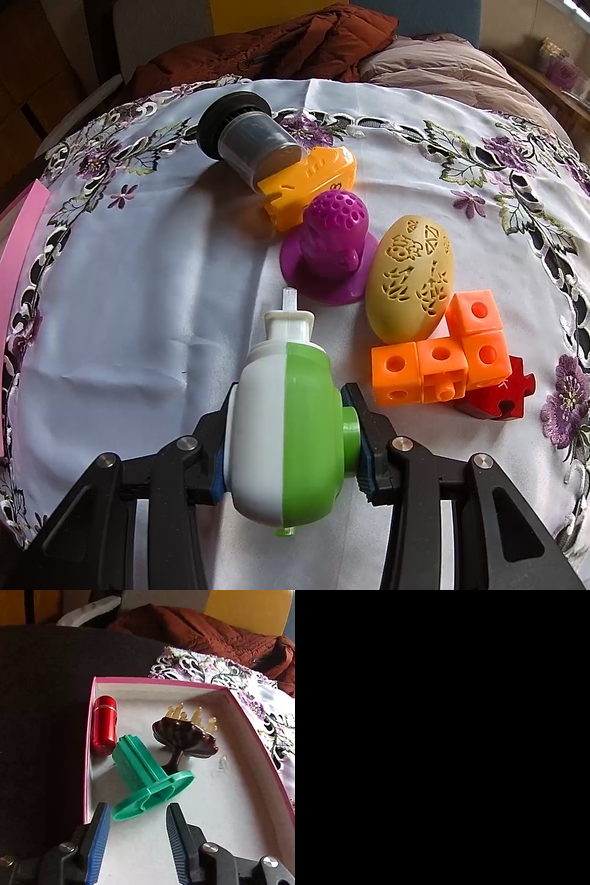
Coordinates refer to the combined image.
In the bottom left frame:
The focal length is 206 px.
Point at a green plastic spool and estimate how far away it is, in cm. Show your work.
Pixel: (149, 781)
Endpoints: (115, 820), (155, 760)
Size in pixels = sqrt((155 - 115)**2 + (820 - 760)**2) = 72 px
Actual size ~ 5.7 cm
Depth = focal length * actual size / size in pixels = 206 * 5.7 / 72 = 16.3 cm
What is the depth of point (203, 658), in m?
0.351
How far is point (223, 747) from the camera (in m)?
0.233
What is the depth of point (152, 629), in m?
0.620
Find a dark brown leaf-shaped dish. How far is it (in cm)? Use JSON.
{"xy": [184, 737], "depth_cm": 16.8}
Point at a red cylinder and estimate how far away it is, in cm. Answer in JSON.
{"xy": [105, 729], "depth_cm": 19.7}
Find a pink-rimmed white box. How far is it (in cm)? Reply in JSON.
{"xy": [231, 810], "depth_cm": 18.4}
